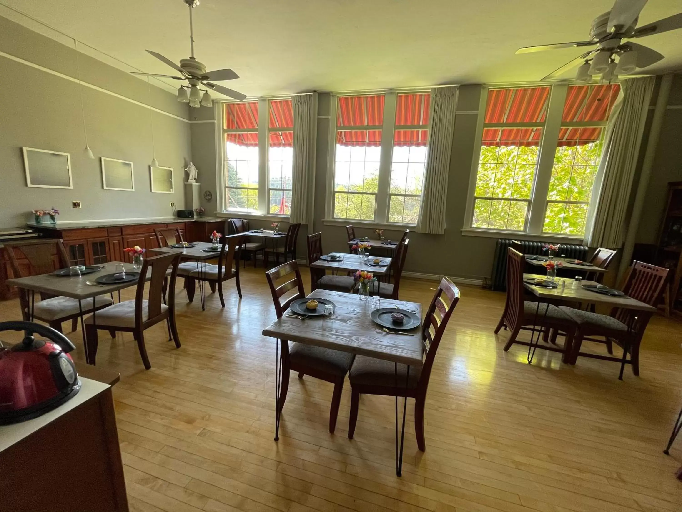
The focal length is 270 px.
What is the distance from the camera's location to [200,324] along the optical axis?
10.2 feet

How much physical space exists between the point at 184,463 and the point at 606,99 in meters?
7.14

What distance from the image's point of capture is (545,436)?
1774 mm

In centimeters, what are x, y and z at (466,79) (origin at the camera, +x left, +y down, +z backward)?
(-216, -305, -460)

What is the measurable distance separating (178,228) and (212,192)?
1847mm

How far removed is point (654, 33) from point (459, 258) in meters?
3.64

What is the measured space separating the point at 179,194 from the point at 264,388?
19.4 feet

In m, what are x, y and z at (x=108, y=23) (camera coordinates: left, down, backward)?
(2.98, -2.97, -3.41)

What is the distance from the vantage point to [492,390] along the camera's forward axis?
7.22ft

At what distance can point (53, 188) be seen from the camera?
4051 millimetres

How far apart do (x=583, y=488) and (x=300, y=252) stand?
542 centimetres

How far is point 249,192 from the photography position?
6492 millimetres

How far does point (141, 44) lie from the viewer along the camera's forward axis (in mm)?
3873

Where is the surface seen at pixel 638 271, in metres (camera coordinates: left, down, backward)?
(-2.94, 0.15, -2.63)

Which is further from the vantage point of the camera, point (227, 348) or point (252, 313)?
point (252, 313)

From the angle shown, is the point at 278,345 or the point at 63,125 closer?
the point at 278,345

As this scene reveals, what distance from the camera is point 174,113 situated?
19.6ft

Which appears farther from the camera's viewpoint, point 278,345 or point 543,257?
point 543,257

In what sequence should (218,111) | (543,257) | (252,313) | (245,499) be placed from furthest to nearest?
1. (218,111)
2. (543,257)
3. (252,313)
4. (245,499)

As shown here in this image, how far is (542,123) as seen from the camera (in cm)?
472

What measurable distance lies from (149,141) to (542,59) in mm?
7003

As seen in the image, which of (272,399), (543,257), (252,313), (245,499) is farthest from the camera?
(543,257)

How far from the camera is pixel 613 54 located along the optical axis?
2.41 metres
